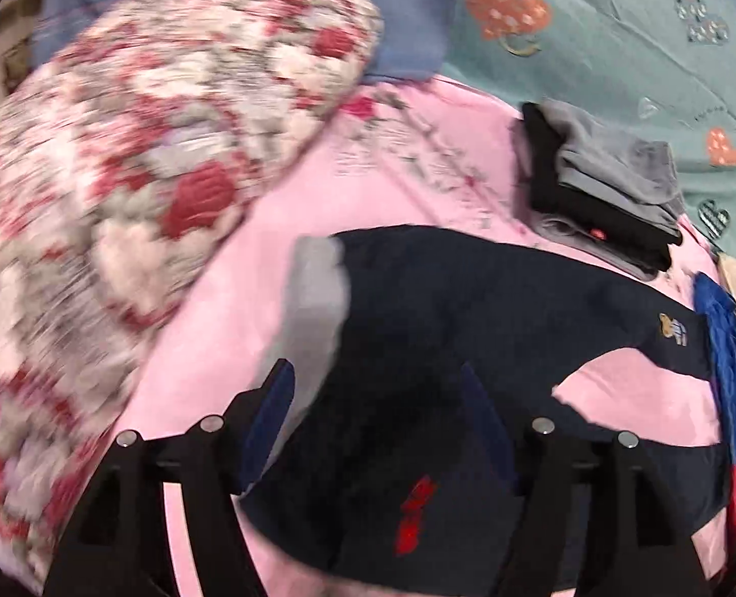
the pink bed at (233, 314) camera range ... 24.5 cm
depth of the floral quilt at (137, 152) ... 17.0 cm
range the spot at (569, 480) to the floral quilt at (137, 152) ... 29.3 cm
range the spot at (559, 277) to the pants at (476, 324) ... 10.3 cm
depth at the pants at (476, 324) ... 25.5 cm
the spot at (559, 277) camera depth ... 26.4 cm
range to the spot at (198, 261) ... 23.5 cm
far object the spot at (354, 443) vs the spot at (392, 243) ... The spot at (392, 243)
